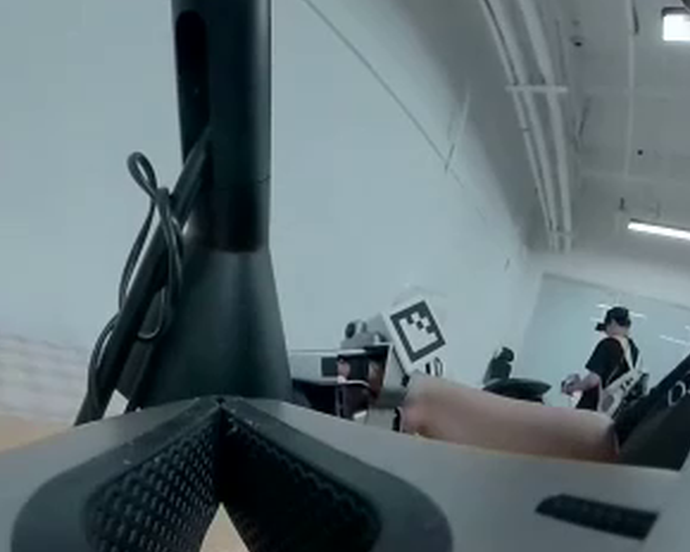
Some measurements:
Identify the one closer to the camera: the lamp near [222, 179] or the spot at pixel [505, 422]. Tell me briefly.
That would be the lamp near [222, 179].

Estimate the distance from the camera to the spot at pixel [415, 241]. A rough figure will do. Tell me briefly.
About 2.2 m from the camera.

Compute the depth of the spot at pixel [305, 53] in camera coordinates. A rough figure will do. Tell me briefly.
Its depth is about 1.2 m.

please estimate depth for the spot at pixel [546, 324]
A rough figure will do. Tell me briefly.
Around 5.0 m.

